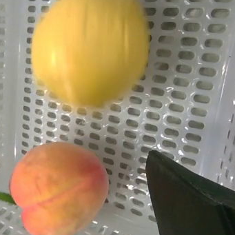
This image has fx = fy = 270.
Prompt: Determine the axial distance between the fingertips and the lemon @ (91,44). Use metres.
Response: 0.051

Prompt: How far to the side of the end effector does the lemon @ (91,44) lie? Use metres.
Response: right 0.012

